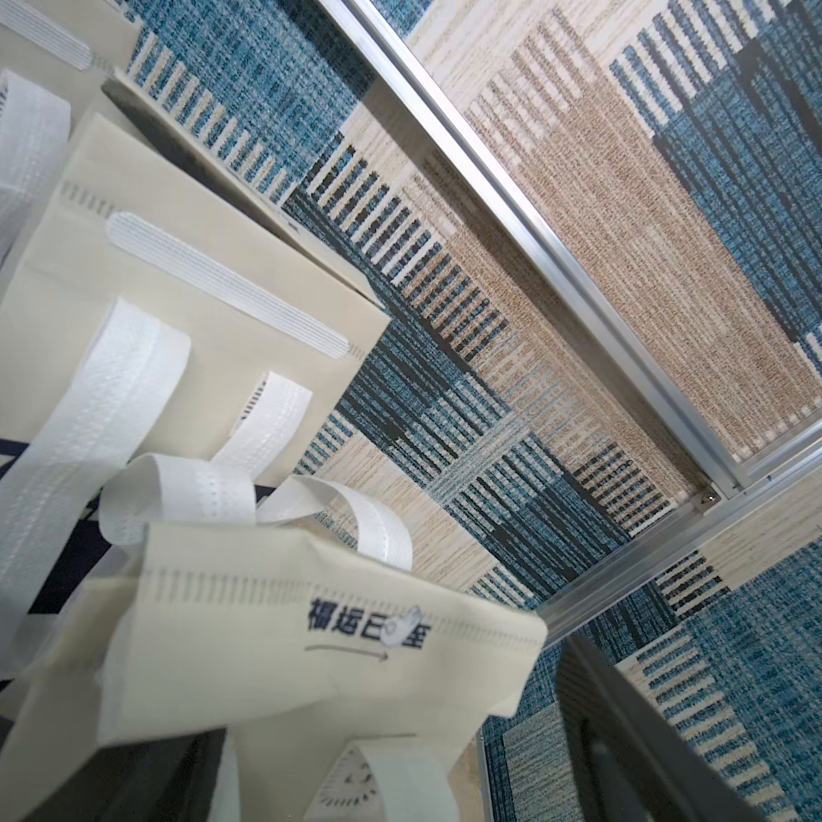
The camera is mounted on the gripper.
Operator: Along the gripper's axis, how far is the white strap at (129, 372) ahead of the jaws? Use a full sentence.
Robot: Counting only the direction the gripper points, the white strap at (129, 372) is ahead of the jaw tips by 2.4 inches.
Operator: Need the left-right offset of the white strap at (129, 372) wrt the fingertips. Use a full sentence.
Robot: To line the gripper up with the white strap at (129, 372), it needs to move 3.1 inches left.
